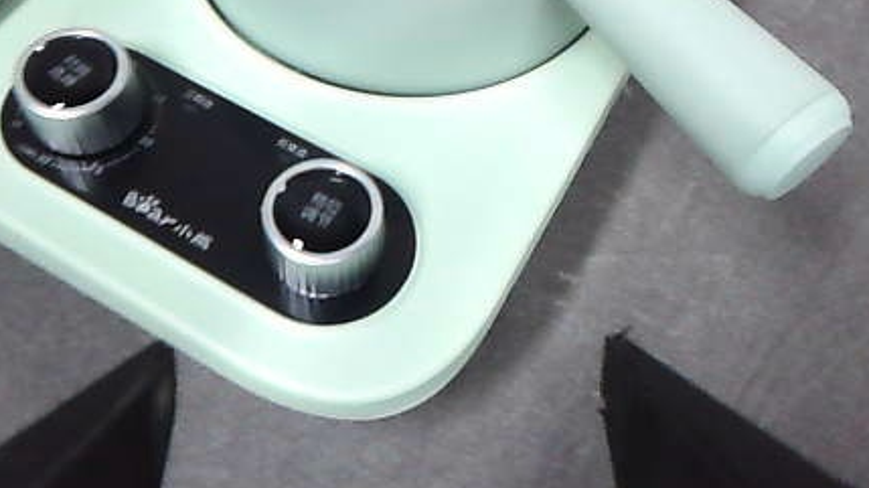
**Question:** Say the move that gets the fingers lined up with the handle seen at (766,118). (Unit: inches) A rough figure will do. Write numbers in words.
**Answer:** three inches right, zero inches up

